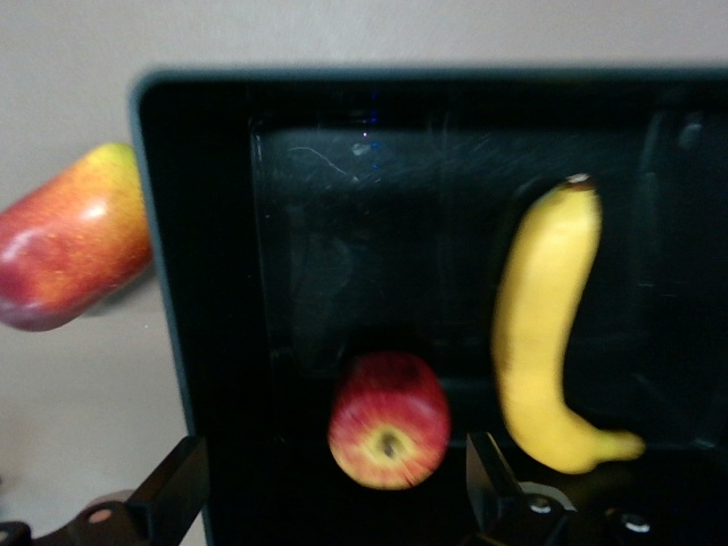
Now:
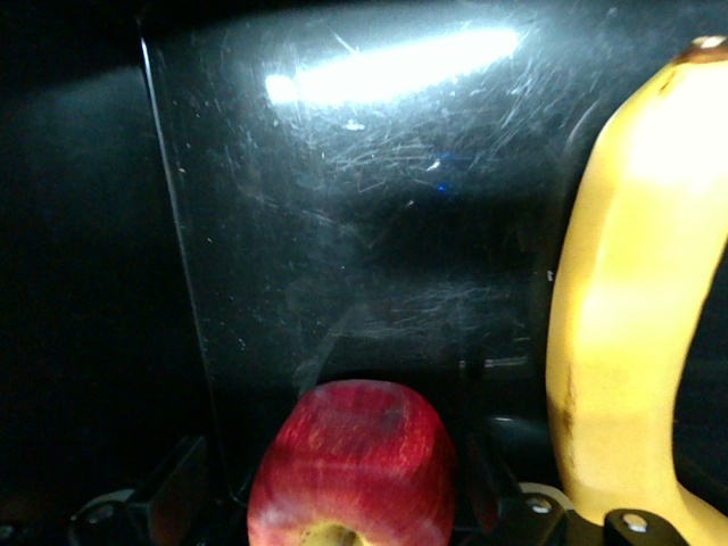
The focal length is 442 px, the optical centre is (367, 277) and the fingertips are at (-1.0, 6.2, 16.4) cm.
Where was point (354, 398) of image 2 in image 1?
[387, 361]
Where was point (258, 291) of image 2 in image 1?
[314, 295]
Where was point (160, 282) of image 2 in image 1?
[254, 290]
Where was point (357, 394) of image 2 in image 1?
[388, 358]
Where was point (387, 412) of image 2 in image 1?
[409, 367]
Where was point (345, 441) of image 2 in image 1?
[392, 383]
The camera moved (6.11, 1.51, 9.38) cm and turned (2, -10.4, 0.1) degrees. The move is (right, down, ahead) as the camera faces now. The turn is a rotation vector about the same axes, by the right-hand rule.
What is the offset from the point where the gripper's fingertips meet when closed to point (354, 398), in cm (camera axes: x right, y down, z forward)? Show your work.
Same point in image 1: (387, 361)
Lens distortion: small
Without the rotation = (387, 361) rotated by (-2, 10.4, -0.1) degrees = (470, 379)
Disparity in x = 470 − 354 = 116 px
Pixels from centre = 470 − 367 = 103 px
Depth = (focal length × move right − pixels from centre × move ahead) ÷ disparity = (442 × 6.11 − 103 × 9.38) ÷ 116 = (2700.62 − 966.14) ÷ 116 = 1734.48 ÷ 116 = 15.0 cm
Right of the camera = (x − centre x) × depth ÷ focal length = (354 − 367) × 15.0 ÷ 442 = -0.4 cm
Down from the camera = (y − centre y) × depth ÷ focal length = (398 − 277) × 15.0 ÷ 442 = 4.1 cm
From the fingertips = (right, down, depth) − fingertips = (-0.4, 4.1, 15.0) − (-1.0, 6.2, 16.4) = (0.6, -2.1, -1.4) cm
Would the fingertips close on that exact spot? no
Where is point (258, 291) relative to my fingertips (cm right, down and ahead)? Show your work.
Same point in image 1: (314, 295)
Lens distortion: small
Without the rotation = (314, 295) rotated by (-2, 10.4, -0.1) degrees = (395, 310)
Disparity in x = 395 − 258 = 137 px
Pixels from centre = 395 − 367 = 28 px
Depth = (focal length × move right − pixels from centre × move ahead) ÷ disparity = (442 × 6.11 − 28 × 9.38) ÷ 137 = (2700.62 − 262.64) ÷ 137 = 2437.98 ÷ 137 = 17.8 cm
Right of the camera = (x − centre x) × depth ÷ focal length = (258 − 367) × 17.8 ÷ 442 = -4.4 cm
Down from the camera = (y − centre y) × depth ÷ focal length = (291 − 277) × 17.8 ÷ 442 = 0.6 cm
From the fingertips = (right, down, depth) − fingertips = (-4.4, 0.6, 17.8) − (-1.0, 6.2, 16.4) = (-3.4, -5.6, 1.4) cm
Would the fingertips close on that exact spot? no
